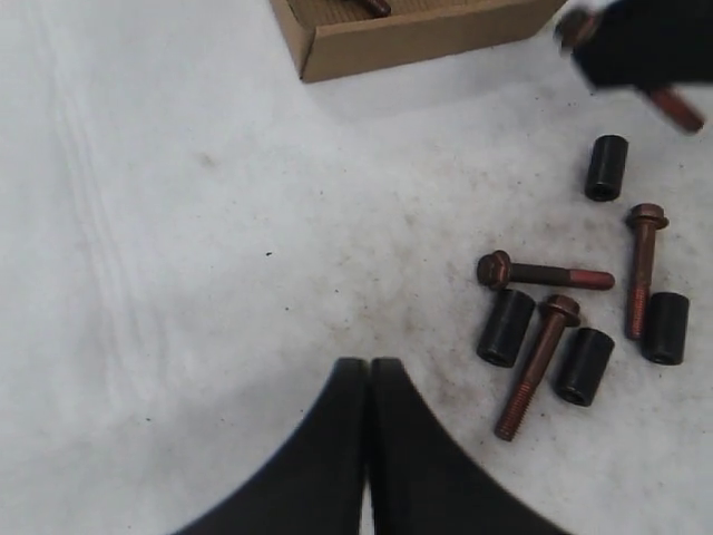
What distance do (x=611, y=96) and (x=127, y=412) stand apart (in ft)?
1.02

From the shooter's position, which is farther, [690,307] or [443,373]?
[690,307]

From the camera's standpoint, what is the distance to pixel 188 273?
0.24 meters

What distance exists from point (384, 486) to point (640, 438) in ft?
0.78

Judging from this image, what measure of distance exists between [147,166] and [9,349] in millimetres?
94

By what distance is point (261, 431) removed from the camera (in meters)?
0.23

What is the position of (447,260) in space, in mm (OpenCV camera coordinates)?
(45, 8, 274)

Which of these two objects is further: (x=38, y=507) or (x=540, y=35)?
(x=540, y=35)

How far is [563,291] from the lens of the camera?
28.5 cm

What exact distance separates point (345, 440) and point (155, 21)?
0.857 ft

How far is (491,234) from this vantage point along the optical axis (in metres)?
0.28

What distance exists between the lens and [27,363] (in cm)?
21.7

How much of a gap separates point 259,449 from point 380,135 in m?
0.16

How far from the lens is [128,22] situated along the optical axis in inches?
10.84

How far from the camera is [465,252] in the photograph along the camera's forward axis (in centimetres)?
27.8

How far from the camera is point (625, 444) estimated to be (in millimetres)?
266

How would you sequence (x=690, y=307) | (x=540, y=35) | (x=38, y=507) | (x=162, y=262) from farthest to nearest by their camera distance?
(x=540, y=35) → (x=690, y=307) → (x=162, y=262) → (x=38, y=507)

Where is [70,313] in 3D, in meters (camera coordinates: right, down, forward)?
(-0.117, 0.029, 0.227)

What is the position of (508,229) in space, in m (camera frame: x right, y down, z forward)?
(0.079, -0.008, 0.288)

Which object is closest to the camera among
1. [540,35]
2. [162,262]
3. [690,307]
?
[162,262]

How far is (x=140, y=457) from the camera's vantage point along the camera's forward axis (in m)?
0.22

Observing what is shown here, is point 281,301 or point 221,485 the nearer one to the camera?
point 221,485

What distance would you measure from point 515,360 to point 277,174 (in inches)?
5.60
